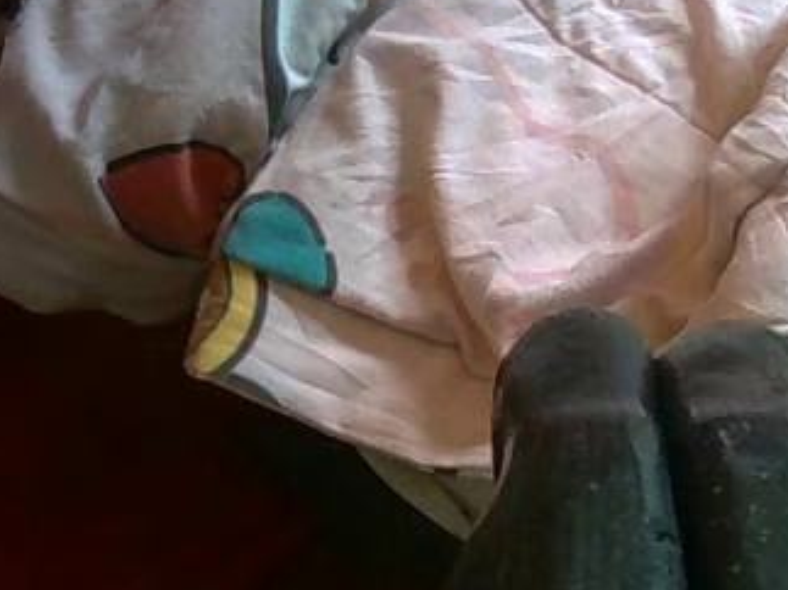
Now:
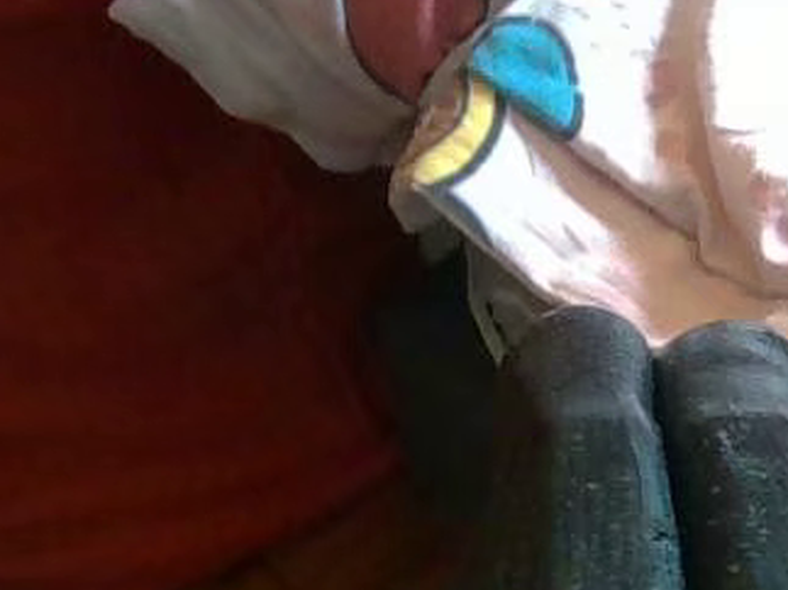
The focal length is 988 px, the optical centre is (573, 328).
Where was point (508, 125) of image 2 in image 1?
[272, 297]
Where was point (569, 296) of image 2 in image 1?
[357, 433]
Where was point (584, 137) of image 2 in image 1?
[341, 290]
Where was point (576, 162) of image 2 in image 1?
[341, 311]
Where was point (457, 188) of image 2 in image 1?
[238, 367]
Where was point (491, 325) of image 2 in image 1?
hidden
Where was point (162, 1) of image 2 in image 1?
out of view
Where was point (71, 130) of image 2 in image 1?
out of view
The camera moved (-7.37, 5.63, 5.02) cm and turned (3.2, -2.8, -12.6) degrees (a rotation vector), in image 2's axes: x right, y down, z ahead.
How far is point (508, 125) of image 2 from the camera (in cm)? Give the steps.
Same point in image 1: (272, 297)
Lens distortion: small
Without the rotation = (272, 297) rotated by (-3.2, 2.8, 12.6) degrees = (332, 293)
Parallax in x = 332 - 508 = -176 px
Pixels from centre = 332 - 573 = -241 px
Depth = (focal length * move right - pixels from centre * move ahead) / parallax = (988 * (-7.37) - (-241) * 5.02) / (-176) = (-7281.56 - (-1209.82)) / (-176) = -6071.74 / (-176) = 34.5 cm
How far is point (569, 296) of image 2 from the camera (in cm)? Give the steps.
Same point in image 1: (357, 433)
Lens distortion: small
Without the rotation = (357, 433) rotated by (-3.2, 2.8, 12.6) degrees = (382, 443)
Parallax in x = 382 - 569 = -187 px
Pixels from centre = 382 - 573 = -191 px
Depth = (focal length * move right - pixels from centre * move ahead) / parallax = (988 * (-7.37) - (-191) * 5.02) / (-187) = (-7281.56 - (-958.82)) / (-187) = -6322.74 / (-187) = 33.8 cm
